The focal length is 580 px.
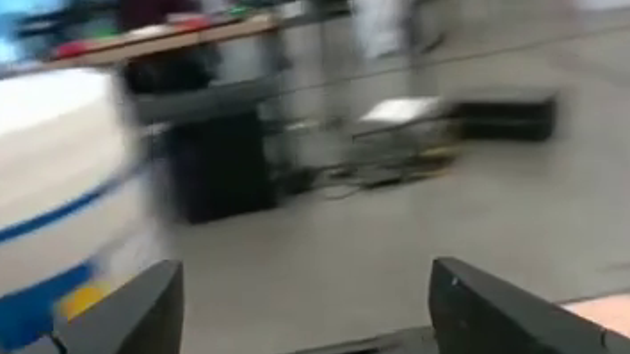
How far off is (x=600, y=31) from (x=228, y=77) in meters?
3.151

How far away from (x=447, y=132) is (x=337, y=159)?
614 millimetres

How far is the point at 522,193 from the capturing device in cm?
252.0

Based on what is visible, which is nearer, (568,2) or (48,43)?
(48,43)

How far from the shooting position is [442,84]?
3.768 m

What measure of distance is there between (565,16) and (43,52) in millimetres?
4288

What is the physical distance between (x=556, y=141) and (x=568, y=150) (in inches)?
4.95

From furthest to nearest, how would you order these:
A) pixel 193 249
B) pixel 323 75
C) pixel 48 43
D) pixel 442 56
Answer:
1. pixel 442 56
2. pixel 323 75
3. pixel 48 43
4. pixel 193 249

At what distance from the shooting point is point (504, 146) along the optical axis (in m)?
3.027

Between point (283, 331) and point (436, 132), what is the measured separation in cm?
160.7

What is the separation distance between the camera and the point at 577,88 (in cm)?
360.0

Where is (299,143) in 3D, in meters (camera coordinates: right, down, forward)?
(-0.094, -0.190, 3.302)

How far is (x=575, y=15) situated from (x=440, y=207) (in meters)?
3.384

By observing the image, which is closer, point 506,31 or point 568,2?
point 506,31

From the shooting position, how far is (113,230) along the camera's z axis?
7.09 inches

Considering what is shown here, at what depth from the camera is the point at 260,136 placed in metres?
2.601

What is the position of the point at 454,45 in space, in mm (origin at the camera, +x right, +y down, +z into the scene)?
(1032, -981, 4453)

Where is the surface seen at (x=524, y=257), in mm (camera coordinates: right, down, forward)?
(716, 278, 2051)

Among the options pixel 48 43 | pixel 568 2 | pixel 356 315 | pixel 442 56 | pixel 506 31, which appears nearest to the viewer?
pixel 356 315

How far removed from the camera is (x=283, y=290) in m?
2.082

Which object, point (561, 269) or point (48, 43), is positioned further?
point (48, 43)

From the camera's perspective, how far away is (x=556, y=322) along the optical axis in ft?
0.259

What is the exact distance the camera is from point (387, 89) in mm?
3734
